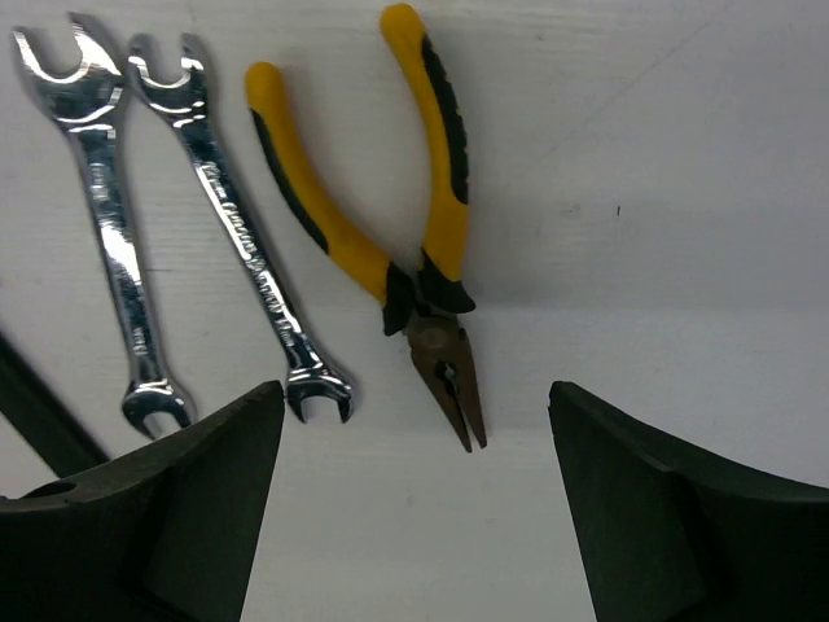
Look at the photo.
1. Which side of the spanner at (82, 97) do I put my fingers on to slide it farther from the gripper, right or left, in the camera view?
right
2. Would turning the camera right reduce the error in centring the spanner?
no
